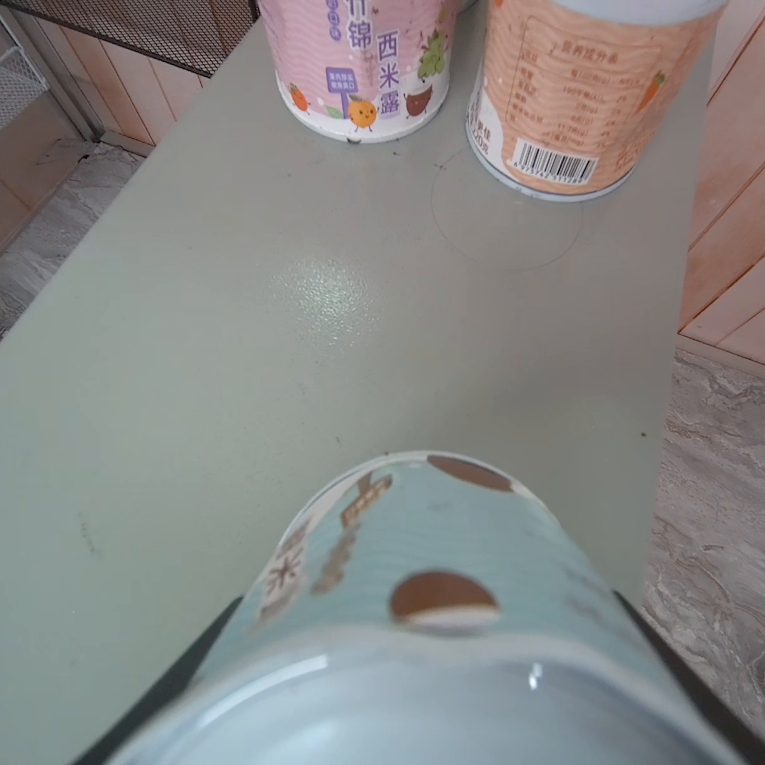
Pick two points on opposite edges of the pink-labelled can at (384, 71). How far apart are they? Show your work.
Real size ~ 6.7 cm
Endpoints: (276, 71), (449, 71)
Size in pixels = 449 - 276 = 173 px
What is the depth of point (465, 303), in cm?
15.2
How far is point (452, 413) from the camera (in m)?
0.137
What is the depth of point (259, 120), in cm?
17.9
